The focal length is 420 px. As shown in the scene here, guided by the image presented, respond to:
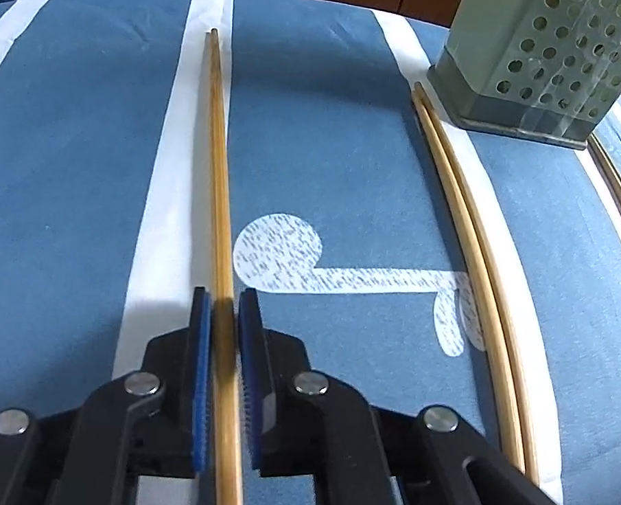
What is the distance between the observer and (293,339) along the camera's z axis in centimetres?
10.3

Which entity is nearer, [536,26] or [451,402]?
[451,402]

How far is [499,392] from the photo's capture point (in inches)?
5.44

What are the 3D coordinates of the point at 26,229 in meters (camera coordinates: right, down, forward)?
(-0.102, -0.006, 0.127)

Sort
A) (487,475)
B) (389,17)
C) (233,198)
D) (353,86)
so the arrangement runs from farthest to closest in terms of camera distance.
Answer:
(389,17)
(353,86)
(233,198)
(487,475)

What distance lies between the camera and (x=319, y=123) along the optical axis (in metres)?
0.20

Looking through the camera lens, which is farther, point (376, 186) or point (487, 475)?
point (376, 186)

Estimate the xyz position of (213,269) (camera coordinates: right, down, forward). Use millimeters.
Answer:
(-32, 6, 139)

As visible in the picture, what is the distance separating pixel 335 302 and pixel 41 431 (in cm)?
10.2

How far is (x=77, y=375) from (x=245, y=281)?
6.3 centimetres

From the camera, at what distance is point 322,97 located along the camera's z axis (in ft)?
0.68

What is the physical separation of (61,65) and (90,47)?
0.02 meters

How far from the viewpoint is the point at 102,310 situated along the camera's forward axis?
12.2cm

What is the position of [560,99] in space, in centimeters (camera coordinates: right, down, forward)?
(16.0, -8.5, 21.5)

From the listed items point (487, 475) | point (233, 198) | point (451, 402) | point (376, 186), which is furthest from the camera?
point (376, 186)

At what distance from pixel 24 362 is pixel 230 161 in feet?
0.36

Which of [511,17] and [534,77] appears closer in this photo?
[511,17]

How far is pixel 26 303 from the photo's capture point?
0.11 meters

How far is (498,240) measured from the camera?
183mm

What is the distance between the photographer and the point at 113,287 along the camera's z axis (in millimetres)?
127

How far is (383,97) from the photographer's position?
22.1cm

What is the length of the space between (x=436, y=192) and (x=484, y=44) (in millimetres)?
89

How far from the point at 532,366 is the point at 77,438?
15.9 centimetres
